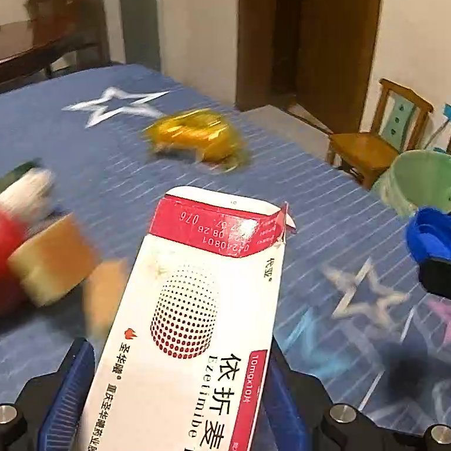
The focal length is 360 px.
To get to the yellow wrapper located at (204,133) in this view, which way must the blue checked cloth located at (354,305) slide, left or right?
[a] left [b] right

a

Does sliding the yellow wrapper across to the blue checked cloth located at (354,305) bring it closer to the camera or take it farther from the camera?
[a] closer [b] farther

a

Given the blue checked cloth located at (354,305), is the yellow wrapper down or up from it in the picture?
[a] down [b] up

b

